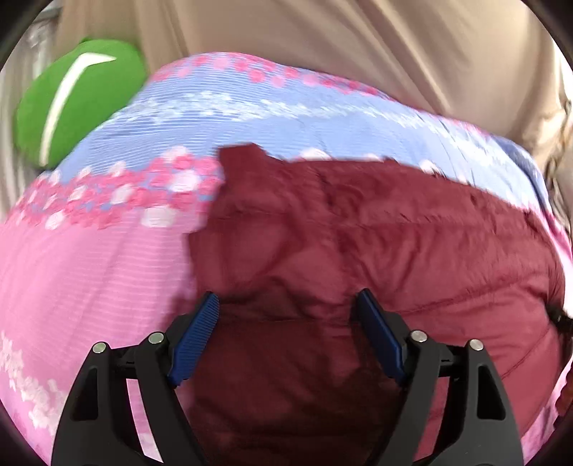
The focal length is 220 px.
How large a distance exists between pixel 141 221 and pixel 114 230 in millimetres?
41

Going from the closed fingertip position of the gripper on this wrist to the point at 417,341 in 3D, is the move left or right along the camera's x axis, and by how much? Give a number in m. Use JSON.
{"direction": "right", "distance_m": 0.049}

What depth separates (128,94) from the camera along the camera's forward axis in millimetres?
320

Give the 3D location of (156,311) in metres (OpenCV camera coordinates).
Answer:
(-0.111, 0.066, 0.156)

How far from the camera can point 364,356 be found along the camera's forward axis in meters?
0.101

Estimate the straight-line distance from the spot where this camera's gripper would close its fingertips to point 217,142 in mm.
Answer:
258

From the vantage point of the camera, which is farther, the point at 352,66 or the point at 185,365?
the point at 352,66

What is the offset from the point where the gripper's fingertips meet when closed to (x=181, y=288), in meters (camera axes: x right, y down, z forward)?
(-0.091, 0.012, 0.041)

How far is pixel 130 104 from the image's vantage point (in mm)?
300

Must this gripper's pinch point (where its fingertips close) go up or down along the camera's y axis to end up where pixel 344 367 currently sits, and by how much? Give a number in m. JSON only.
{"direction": "down", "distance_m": 0.036}

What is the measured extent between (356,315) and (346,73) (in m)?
0.448

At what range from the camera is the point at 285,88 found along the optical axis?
0.352 m

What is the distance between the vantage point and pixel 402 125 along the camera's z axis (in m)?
0.342

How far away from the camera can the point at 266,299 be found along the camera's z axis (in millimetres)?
120

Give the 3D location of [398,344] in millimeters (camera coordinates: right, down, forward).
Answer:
(42, 41, 66)

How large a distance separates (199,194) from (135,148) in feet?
0.603

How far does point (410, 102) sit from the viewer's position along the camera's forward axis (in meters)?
0.376

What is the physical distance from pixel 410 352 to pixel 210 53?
1.781 feet

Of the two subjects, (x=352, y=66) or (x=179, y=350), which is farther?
(x=352, y=66)

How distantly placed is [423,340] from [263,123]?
0.346 meters

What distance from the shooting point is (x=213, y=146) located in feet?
0.946

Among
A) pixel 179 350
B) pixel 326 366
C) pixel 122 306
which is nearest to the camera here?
pixel 179 350

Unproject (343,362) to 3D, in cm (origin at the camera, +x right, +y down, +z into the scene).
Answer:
(3.0, 6.8, 10.0)

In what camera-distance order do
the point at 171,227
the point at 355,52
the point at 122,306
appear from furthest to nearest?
the point at 355,52 > the point at 171,227 > the point at 122,306

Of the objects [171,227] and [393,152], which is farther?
[393,152]

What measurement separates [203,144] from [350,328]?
30.2cm

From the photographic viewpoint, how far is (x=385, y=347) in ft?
0.242
